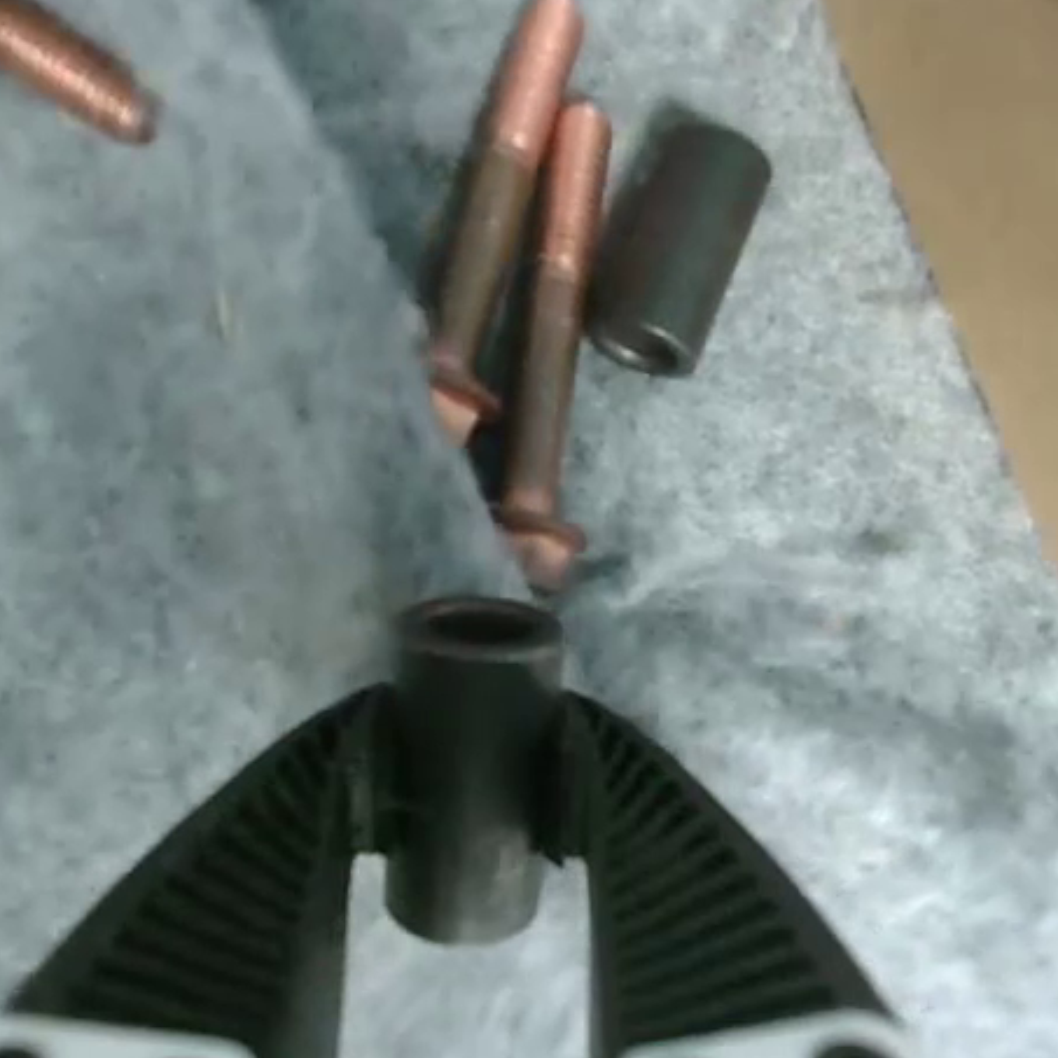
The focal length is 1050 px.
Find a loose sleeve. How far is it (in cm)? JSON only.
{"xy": [680, 244], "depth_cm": 15.6}
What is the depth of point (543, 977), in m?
0.155
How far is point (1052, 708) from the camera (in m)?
0.178
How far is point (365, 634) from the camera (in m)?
0.153
